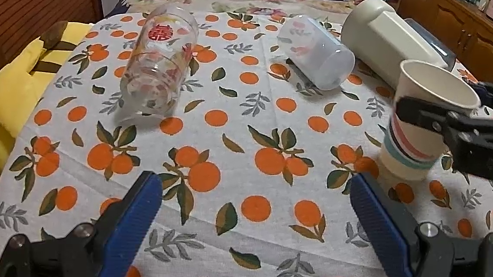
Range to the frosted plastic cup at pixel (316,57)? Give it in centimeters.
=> 27.0
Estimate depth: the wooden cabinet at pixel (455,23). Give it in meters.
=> 1.286
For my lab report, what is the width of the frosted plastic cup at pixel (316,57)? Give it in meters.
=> 0.054
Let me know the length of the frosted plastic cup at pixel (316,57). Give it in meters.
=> 0.095
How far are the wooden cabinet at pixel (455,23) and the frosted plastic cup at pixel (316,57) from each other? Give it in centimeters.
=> 163.0
